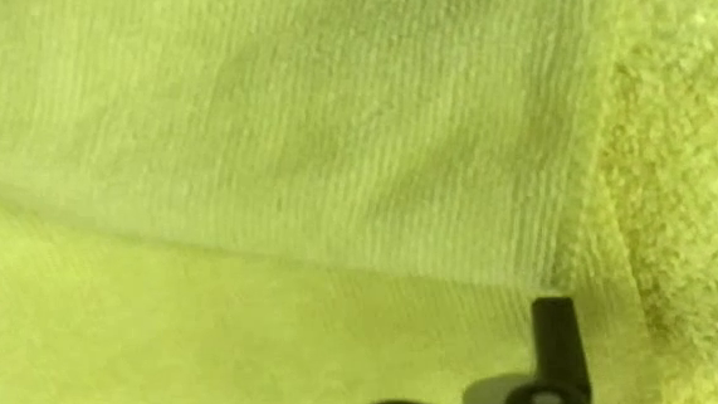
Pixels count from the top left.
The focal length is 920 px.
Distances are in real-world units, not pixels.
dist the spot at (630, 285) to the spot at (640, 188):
19 millimeters.
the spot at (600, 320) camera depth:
170 millimeters.
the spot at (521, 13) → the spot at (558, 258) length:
44 millimeters.
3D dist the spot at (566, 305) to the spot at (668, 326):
28 millimeters.
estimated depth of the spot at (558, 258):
165 millimeters.
